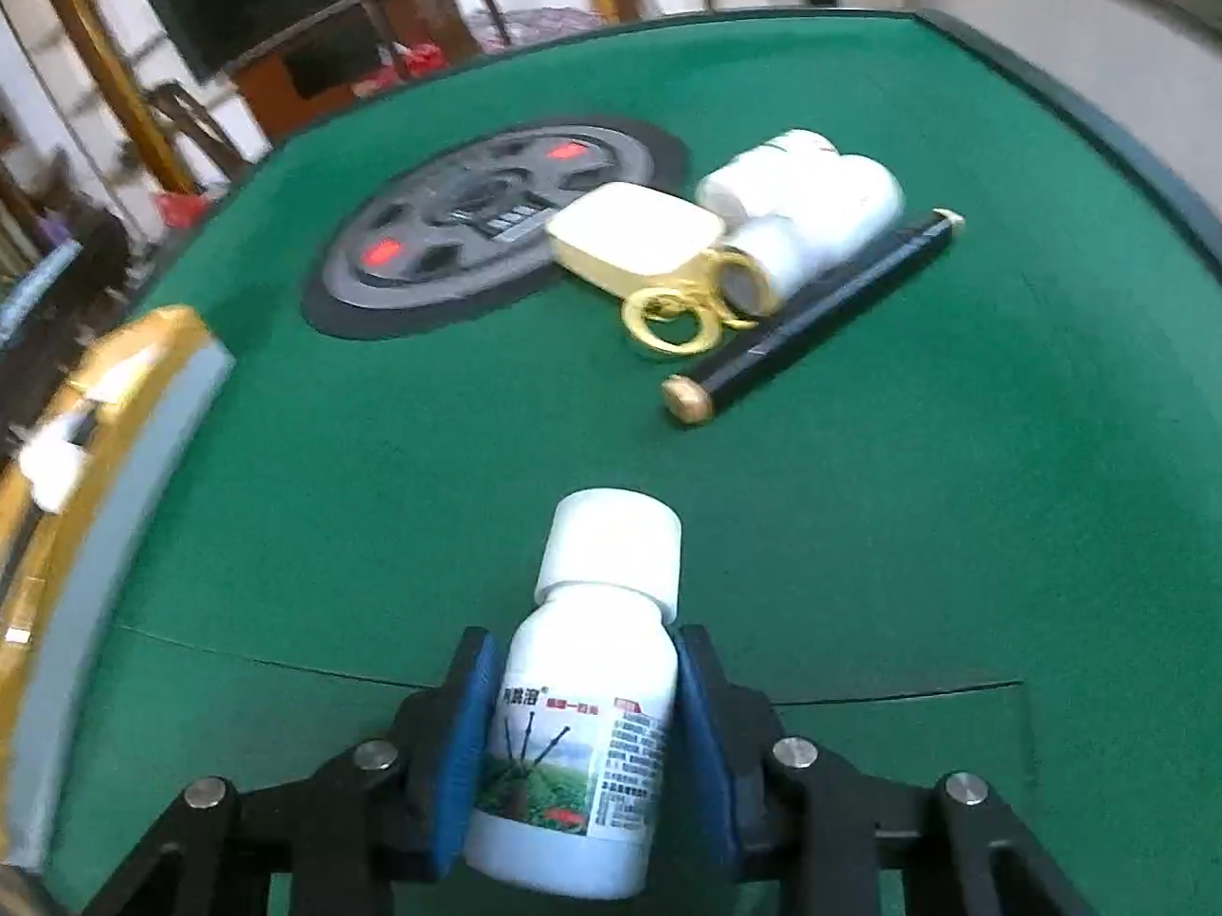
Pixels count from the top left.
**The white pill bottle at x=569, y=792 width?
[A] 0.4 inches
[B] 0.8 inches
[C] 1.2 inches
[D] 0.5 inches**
C

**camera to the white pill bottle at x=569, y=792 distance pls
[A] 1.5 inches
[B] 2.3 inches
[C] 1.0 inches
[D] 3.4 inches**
D

